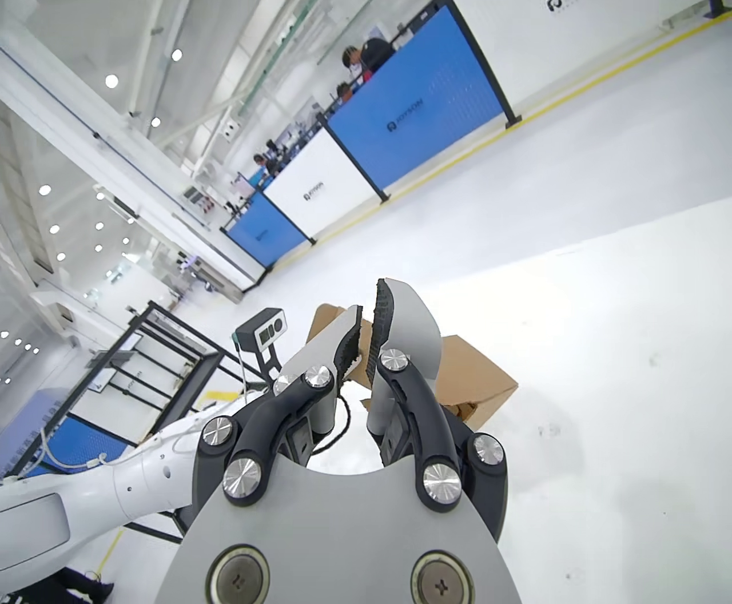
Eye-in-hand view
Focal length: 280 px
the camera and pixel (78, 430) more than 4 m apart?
No
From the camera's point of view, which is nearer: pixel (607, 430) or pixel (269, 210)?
Pixel (607, 430)
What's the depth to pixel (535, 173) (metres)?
~1.60 m
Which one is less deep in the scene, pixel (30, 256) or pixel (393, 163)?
Pixel (393, 163)
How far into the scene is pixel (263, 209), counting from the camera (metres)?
~3.81 m
